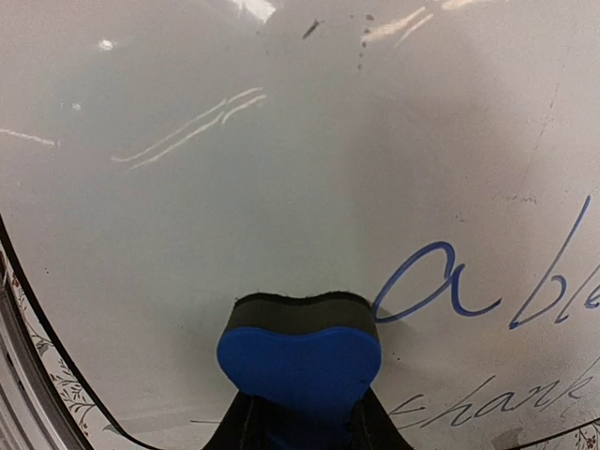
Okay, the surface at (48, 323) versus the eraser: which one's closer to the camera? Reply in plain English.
Of the two, the surface at (48, 323) and the eraser, the one nearest the camera is the eraser.
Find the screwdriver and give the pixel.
I can't find the screwdriver in this picture.
